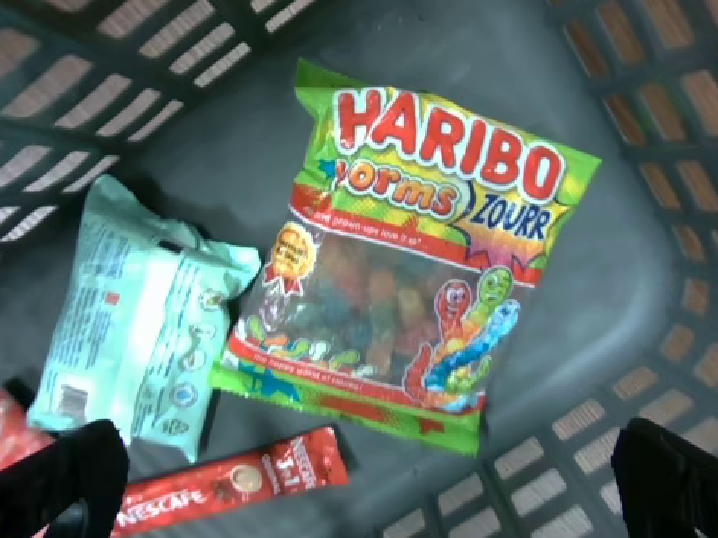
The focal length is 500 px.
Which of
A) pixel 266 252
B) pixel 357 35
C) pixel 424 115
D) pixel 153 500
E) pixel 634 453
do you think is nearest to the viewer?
pixel 634 453

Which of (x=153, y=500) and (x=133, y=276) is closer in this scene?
(x=133, y=276)

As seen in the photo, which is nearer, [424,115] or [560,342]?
[424,115]

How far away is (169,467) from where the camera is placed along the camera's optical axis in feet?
0.90

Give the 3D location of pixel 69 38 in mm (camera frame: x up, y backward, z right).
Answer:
(59, -128, -74)

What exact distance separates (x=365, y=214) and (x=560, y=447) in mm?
150

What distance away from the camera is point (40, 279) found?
246 mm

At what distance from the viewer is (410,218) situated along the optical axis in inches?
8.30

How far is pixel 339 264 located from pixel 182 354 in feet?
0.28

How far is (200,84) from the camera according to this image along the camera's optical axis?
0.20 m

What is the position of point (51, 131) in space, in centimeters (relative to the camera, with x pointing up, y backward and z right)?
(4.4, -16.1, -9.9)

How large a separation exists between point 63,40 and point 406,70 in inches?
5.56

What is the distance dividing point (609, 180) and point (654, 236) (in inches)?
1.48

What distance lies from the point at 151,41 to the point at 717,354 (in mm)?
258

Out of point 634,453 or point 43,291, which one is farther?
point 43,291

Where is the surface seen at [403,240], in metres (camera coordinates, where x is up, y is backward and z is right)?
(0.012, -0.214, 0.019)

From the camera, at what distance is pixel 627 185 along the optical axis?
9.19 inches

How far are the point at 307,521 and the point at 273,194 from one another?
0.610 feet

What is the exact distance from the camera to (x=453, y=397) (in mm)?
242

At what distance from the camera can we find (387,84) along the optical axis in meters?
0.23

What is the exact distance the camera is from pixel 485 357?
0.784ft

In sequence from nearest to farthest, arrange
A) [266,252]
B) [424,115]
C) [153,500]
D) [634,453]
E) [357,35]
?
[634,453], [424,115], [357,35], [266,252], [153,500]

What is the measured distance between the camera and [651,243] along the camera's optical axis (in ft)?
0.79
